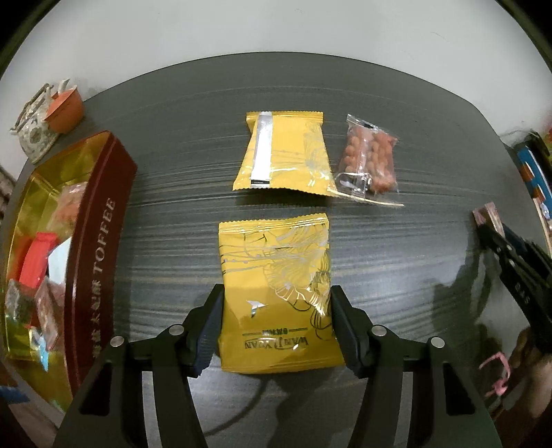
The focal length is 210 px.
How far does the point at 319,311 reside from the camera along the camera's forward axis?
98 millimetres

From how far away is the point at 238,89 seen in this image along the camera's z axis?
0.218 metres

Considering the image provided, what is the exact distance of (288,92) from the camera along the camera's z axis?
8.48 inches

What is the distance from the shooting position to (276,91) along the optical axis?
0.216 m

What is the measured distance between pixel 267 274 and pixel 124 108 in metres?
0.330

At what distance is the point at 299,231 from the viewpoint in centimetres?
11.5

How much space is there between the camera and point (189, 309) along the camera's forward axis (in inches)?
4.81

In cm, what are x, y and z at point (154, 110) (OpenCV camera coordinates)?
(-15.7, -15.9, 20.6)

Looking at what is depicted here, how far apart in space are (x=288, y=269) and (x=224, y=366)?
62mm

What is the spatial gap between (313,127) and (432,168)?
5.52 inches

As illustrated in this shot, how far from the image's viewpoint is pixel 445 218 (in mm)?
154

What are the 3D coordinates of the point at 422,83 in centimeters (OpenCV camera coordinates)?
(31.1, -32.0, 28.5)

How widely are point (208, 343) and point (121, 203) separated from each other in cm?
14.1

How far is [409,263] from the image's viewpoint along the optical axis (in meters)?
0.137

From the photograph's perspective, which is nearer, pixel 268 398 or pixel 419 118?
pixel 268 398

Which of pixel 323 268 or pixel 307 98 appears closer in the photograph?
pixel 323 268

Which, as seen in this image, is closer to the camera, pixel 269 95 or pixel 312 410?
pixel 312 410
